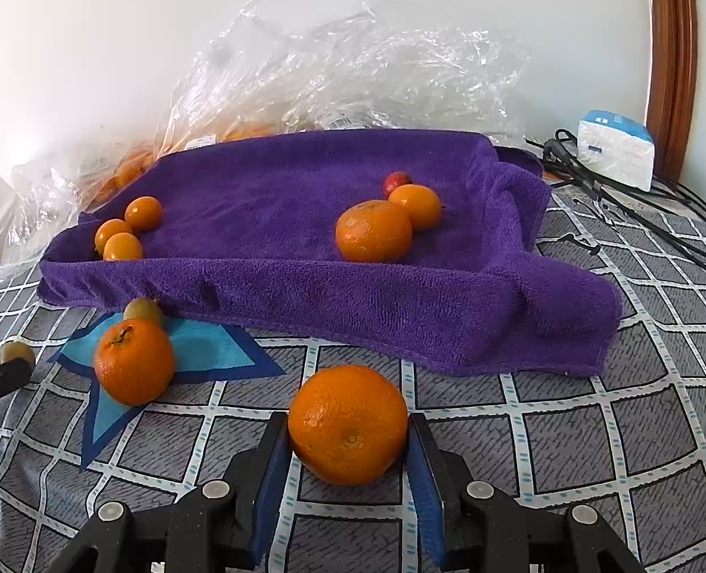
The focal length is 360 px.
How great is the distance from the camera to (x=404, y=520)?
9.9 centimetres

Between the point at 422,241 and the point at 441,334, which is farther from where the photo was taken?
the point at 422,241

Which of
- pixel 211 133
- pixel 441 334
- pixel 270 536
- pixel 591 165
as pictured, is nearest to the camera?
pixel 270 536

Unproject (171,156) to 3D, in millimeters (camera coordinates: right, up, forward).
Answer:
(-196, 148, 338)

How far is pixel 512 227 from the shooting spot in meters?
0.16

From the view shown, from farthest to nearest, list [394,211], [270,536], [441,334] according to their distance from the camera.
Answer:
[394,211] → [441,334] → [270,536]

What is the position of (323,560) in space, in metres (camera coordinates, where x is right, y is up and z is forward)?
(-0.009, -0.087, 0.090)

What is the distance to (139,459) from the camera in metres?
0.12

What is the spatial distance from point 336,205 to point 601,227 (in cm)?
19.9

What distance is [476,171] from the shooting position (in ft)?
0.79

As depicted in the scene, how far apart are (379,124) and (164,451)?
32.5 cm

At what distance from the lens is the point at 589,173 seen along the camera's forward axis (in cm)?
29.6

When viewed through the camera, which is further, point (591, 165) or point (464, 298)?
point (591, 165)

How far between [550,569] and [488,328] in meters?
0.09

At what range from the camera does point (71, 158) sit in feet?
1.17

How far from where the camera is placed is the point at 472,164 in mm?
259

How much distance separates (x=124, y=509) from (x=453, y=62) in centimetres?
41.7

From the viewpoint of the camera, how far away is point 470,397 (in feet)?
0.44

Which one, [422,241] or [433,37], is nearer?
[422,241]

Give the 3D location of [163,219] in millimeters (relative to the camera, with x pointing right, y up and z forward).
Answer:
(-170, 66, 288)

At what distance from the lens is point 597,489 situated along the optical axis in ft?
0.30

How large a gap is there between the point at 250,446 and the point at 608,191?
355mm

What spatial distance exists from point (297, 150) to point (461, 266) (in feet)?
0.68
